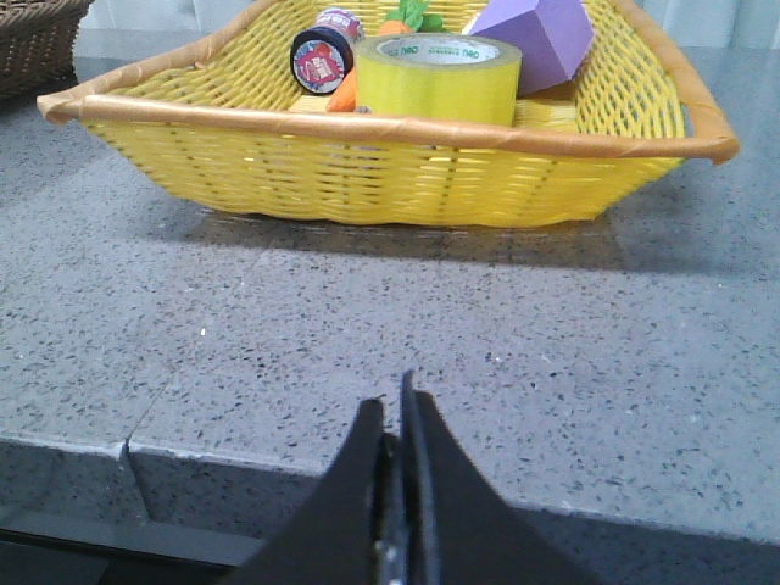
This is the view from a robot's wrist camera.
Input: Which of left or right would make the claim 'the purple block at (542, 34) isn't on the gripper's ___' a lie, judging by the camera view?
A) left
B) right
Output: B)
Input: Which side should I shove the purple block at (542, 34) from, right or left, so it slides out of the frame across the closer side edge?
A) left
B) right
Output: A)
